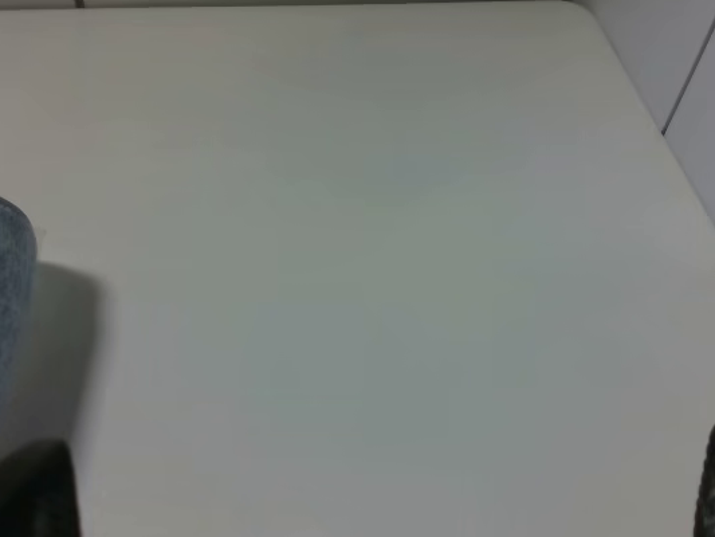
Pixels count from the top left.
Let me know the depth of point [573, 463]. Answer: 405 millimetres
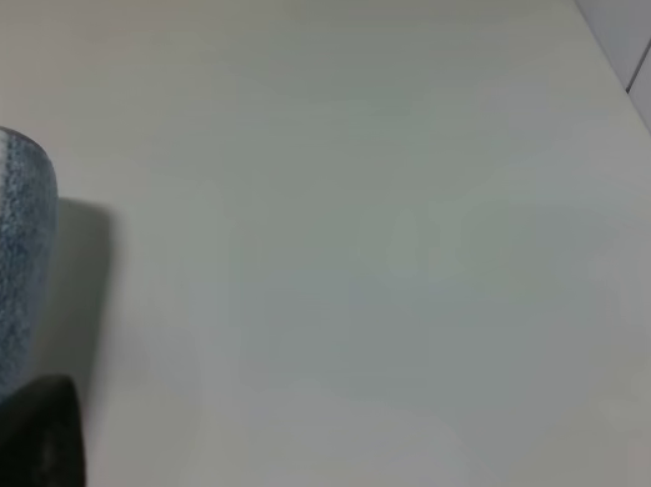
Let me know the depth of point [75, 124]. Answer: 537 millimetres
